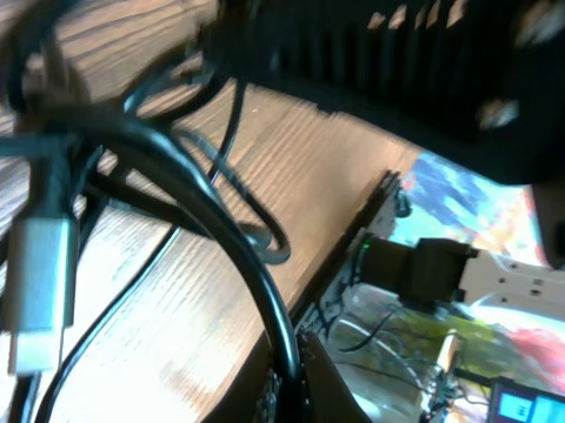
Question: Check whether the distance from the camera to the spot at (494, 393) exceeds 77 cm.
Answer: yes

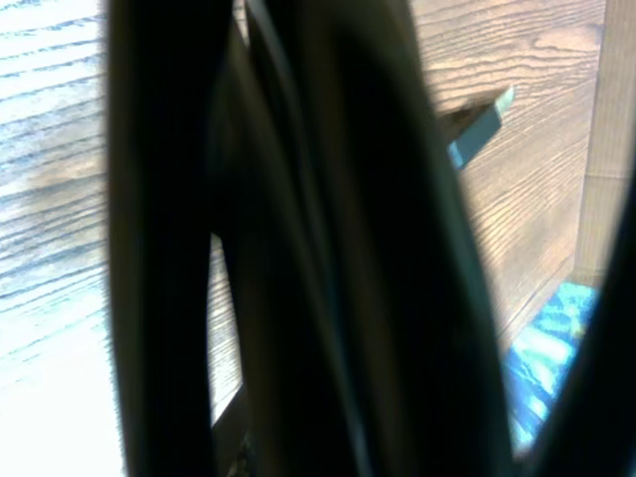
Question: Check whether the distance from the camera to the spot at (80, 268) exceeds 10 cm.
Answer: yes

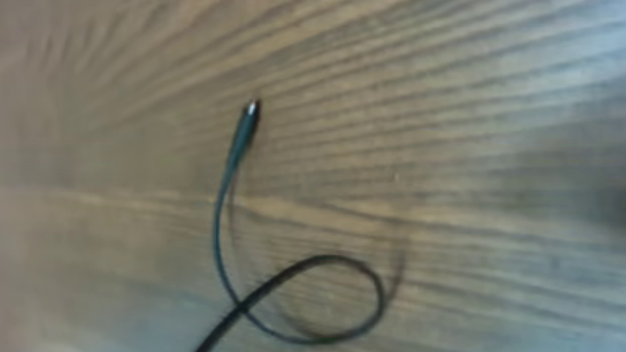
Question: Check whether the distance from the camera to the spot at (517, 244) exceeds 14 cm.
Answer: yes

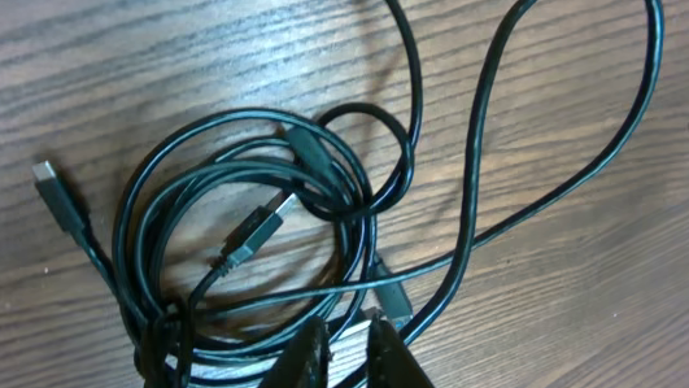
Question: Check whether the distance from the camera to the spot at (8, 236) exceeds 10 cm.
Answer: yes

